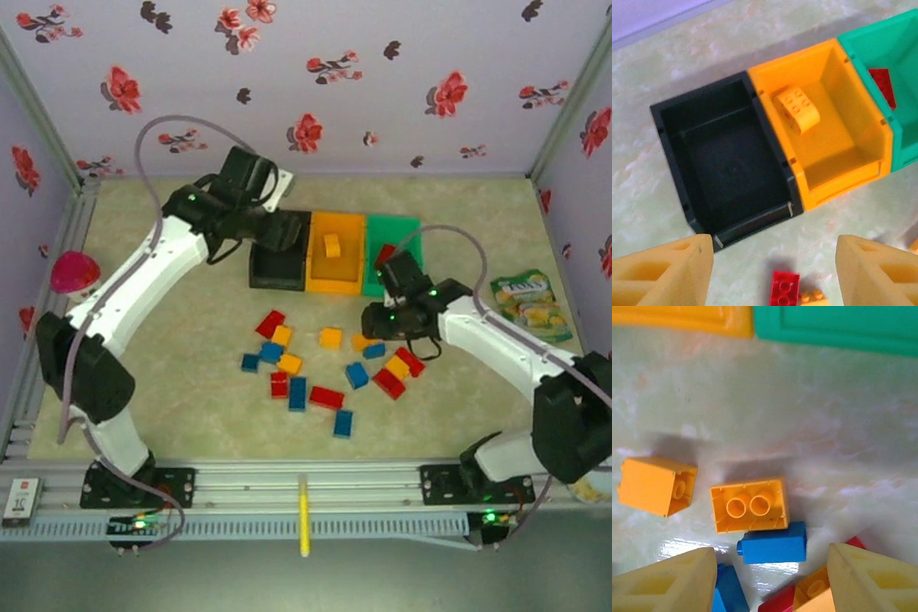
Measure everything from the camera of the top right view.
Prompt: please estimate depth for the loose red brick seen at (784, 287)
Reply in plain English.
Response: Approximately 29.2 centimetres.

Prompt: Distance from camera to the spot at pixel (831, 88): does it exceed 20 centimetres? (Y/N)
Response: Y

Prompt: What's the camera's distance to the spot at pixel (860, 199)? Reply in plain English.
Response: Depth: 33.7 centimetres.

